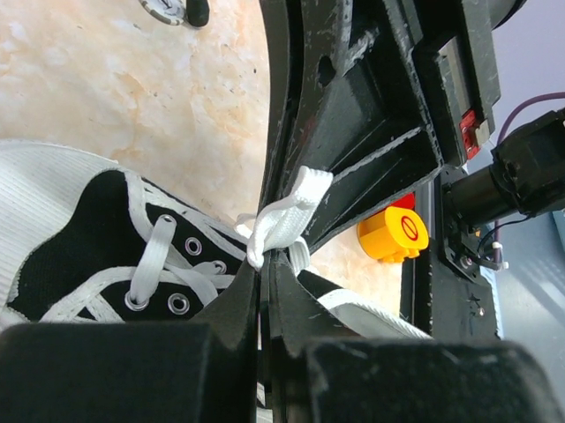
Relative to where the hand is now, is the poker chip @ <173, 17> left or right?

left

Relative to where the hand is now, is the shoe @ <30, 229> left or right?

left

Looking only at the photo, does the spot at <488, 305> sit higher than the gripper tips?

no

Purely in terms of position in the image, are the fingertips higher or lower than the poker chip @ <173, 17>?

lower

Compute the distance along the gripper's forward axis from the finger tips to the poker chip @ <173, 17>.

23.1 cm

